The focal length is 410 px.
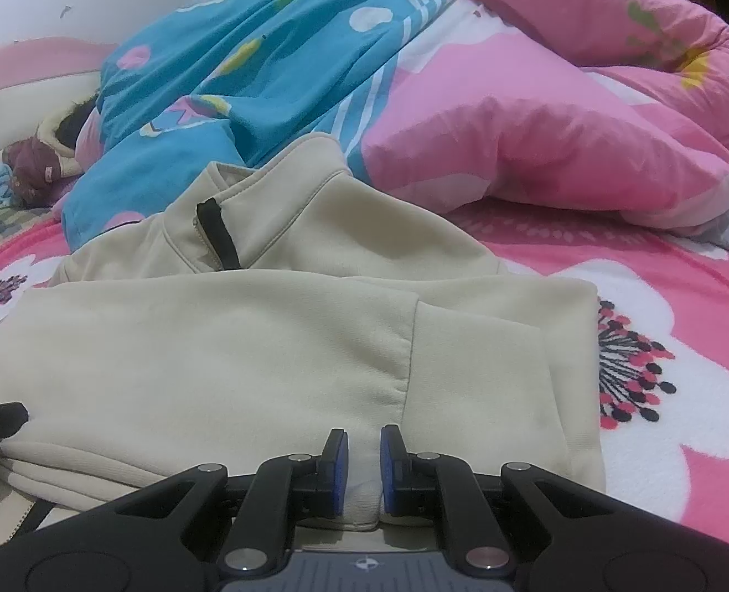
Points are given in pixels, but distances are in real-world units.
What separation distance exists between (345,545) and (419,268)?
18.6cm

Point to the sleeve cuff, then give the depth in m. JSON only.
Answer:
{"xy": [481, 361], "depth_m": 0.170}

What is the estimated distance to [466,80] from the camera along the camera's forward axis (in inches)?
14.02

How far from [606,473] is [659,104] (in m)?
0.465

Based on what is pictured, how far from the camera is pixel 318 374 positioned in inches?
6.71

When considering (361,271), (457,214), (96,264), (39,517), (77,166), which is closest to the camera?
(39,517)

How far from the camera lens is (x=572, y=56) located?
0.509 m

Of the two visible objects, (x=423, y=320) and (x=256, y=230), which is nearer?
(x=423, y=320)

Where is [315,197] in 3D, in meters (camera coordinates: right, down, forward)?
(-0.031, -0.064, 0.261)

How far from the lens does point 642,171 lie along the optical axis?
30.0 cm

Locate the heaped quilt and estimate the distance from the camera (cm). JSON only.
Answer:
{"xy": [537, 127], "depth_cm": 29.6}

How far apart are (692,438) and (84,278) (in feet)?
1.469

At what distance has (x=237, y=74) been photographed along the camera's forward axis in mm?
496

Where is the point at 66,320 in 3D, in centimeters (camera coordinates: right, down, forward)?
(-21.1, 1.1, 23.8)

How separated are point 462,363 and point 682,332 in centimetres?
18.7

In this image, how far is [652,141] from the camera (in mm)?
294

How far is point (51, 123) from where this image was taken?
82.8cm

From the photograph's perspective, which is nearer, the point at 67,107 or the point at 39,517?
the point at 39,517

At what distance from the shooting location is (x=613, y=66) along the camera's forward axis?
45.4cm
